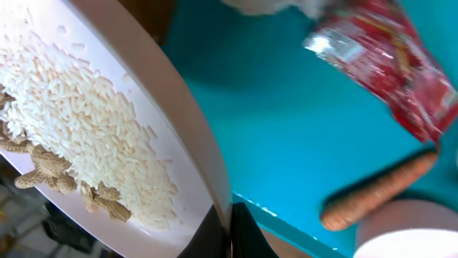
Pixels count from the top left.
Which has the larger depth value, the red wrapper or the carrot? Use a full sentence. Between the carrot and the red wrapper, the one that lies farther from the camera is the carrot.
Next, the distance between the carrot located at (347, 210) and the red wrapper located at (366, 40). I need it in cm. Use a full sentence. The direct distance between the carrot located at (347, 210) and the red wrapper located at (366, 40) works out to 16.1 cm.
